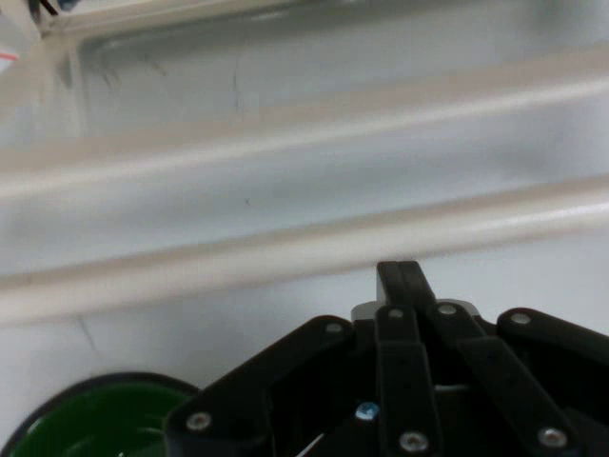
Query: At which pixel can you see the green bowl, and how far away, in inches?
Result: <90, 419>, 13 in
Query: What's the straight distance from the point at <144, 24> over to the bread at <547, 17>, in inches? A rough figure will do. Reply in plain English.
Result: I can't see the bread here.
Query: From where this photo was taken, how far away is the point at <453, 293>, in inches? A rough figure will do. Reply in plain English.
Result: It's about 14 in away.
